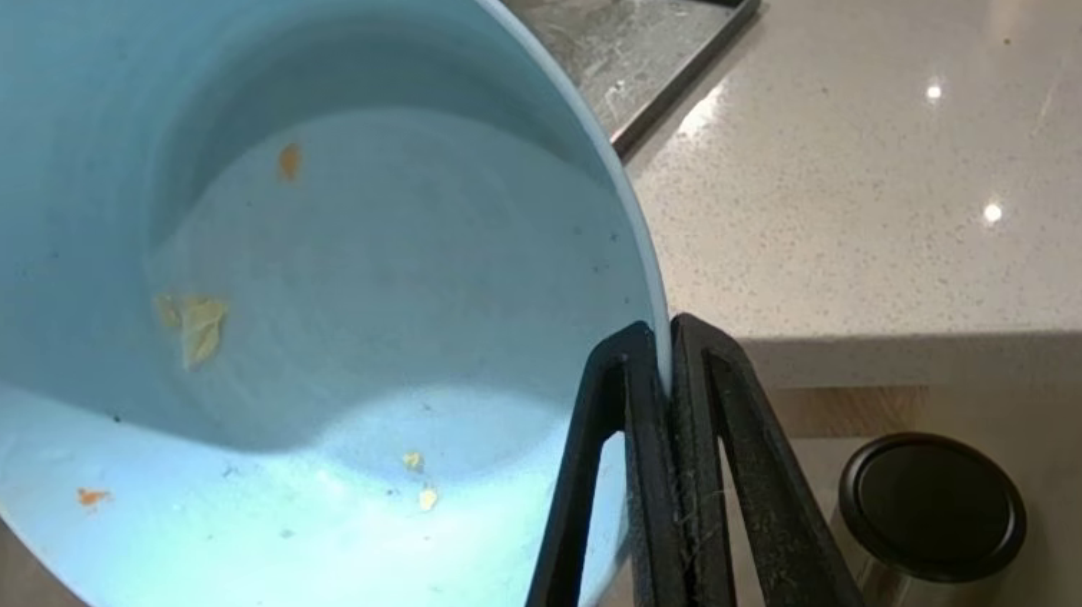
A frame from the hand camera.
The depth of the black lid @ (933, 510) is 104 centimeters.
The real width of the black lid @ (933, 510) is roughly 20 centimeters.
